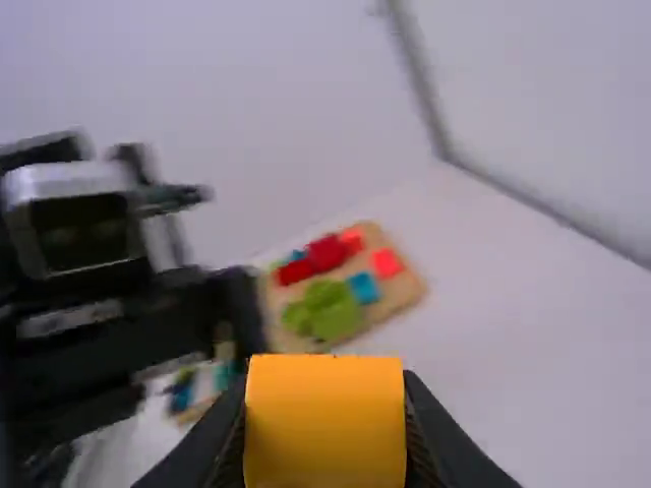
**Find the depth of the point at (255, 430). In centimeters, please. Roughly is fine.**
7 cm

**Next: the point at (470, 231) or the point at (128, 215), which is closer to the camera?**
The point at (128, 215)

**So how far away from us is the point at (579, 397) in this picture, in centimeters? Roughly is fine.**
32 cm

